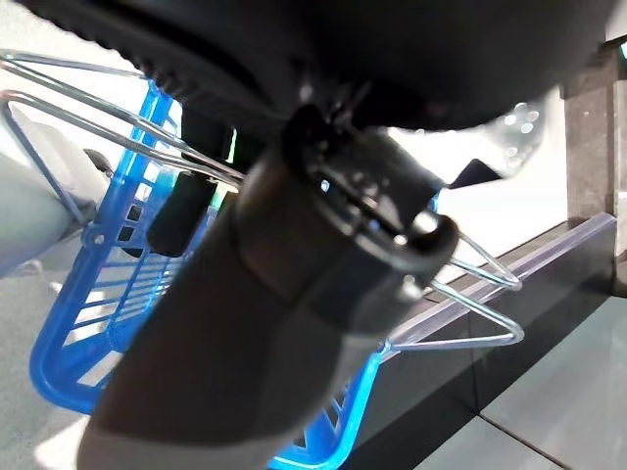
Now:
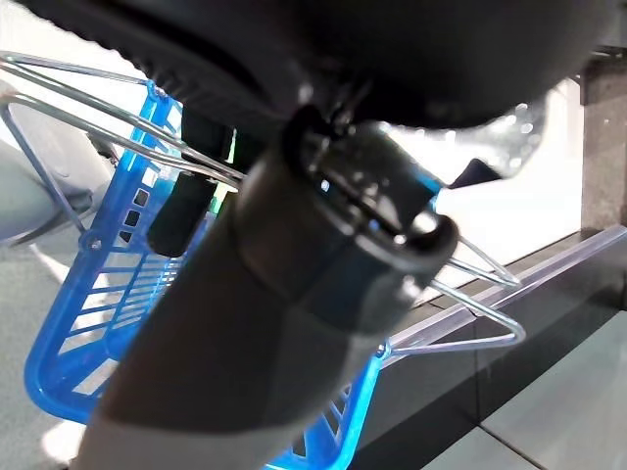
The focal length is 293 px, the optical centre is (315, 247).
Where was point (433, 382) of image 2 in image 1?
[431, 374]
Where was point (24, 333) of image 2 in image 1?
[27, 345]
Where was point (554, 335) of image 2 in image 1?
[547, 323]
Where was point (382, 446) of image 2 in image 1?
[385, 440]
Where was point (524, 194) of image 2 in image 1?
[511, 187]
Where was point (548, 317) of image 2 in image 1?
[540, 306]
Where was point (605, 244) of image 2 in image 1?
[592, 232]
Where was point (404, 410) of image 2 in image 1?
[404, 403]
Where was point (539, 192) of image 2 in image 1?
[525, 185]
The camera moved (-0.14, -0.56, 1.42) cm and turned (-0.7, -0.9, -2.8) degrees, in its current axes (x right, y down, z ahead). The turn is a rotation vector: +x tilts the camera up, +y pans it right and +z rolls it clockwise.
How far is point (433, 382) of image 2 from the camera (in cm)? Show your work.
In image 1: (431, 374)
Lens distortion: small
Corrected for the turn = (431, 374) rotated by (0.7, 0.9, 2.8) degrees = (429, 376)
Parallax in y = 376 - 382 = -6 px, too small to triangulate
Estimated depth ~ 58.1 cm
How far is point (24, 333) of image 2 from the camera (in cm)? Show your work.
In image 1: (27, 345)
Lens distortion: small
Corrected for the turn = (27, 345) rotated by (0.7, 0.9, 2.8) degrees = (33, 326)
Parallax in x = 33 - 24 = 9 px, too small to triangulate
Estimated depth ~ 39.5 cm
